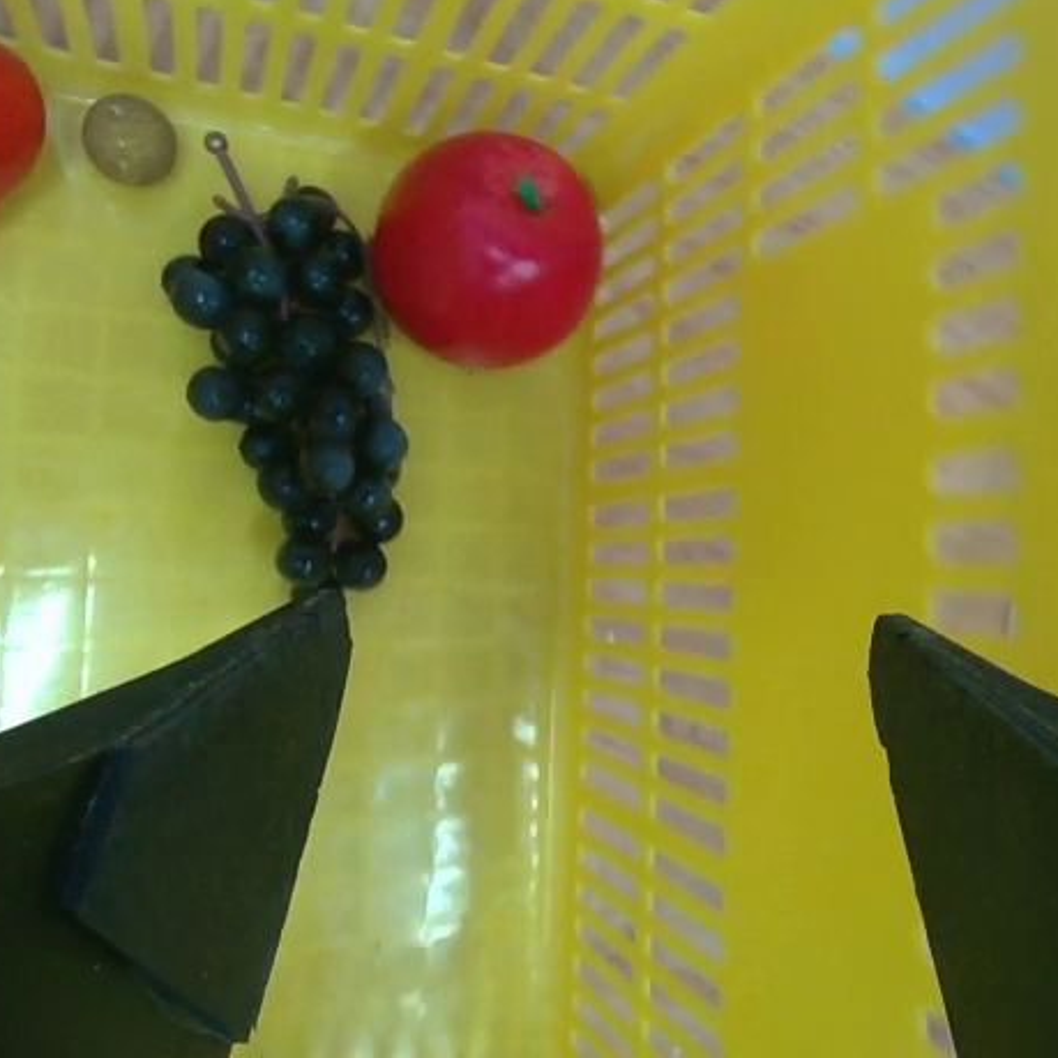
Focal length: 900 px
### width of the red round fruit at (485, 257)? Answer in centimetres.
Close to 7.8cm.

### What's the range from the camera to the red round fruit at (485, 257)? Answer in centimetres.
It's about 29.0cm away.

